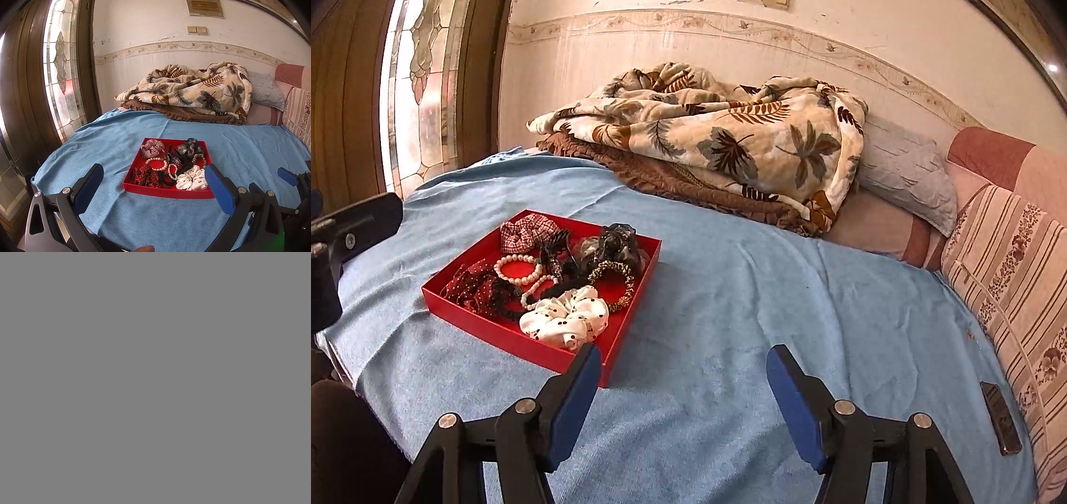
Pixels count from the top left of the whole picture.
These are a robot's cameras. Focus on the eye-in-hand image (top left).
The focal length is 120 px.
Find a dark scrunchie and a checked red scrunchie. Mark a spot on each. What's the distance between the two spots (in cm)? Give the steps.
Dark scrunchie: at (189, 148), depth ~ 38.3 cm
Checked red scrunchie: at (153, 148), depth ~ 40.2 cm
Offset across the image ~ 12.2 cm
Depth offset = 40.2 - 38.3 = 1.9 cm
Straight-line distance = sqrt(offset across the image**2 + depth offset**2) = sqrt(12.2**2 + 1.9**2) = 12.3 cm
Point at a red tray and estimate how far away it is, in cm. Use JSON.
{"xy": [166, 192], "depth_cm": 25.2}
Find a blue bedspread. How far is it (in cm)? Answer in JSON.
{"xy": [136, 135], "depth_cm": 56.7}
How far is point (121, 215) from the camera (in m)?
0.216
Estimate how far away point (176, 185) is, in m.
0.279
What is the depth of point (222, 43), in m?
0.692
